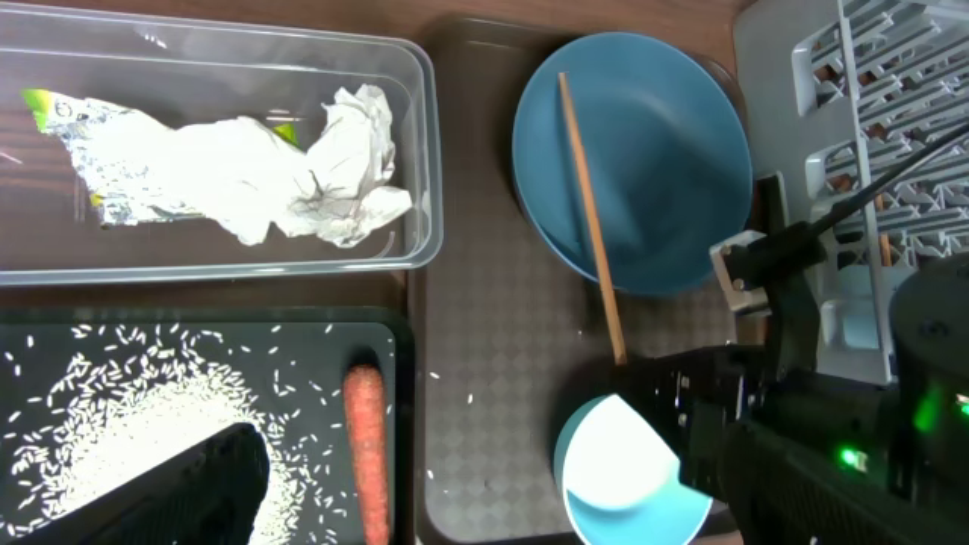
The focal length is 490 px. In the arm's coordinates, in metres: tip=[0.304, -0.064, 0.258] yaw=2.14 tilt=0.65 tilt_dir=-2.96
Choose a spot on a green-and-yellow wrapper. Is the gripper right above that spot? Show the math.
Green-and-yellow wrapper: pixel (61, 112)
Where the gripper would land: (382, 373)
Error right in the picture ≈ -0.189 m
Error up in the picture ≈ 0.148 m
Picture right, in the arm's axes = (cos(yaw), sin(yaw)) = (cos(2.14), sin(2.14)) = (-0.539, 0.842)
Picture up, in the arm's axes = (-sin(yaw), cos(yaw)) = (-0.842, -0.539)
Move = error right × picture right + error up × picture up = -0.189 × (-0.539, 0.842) + 0.148 × (-0.842, -0.539) = (-0.023, -0.239) m
Target = tip + move = (0.304, -0.064) + (-0.023, -0.239) = (0.281, -0.303) m
Length of the move = √((-0.023)² + (-0.239)²) = 0.240 m
Lined up (within 0.02 m)? 0.240 ≥ 0.02, so no
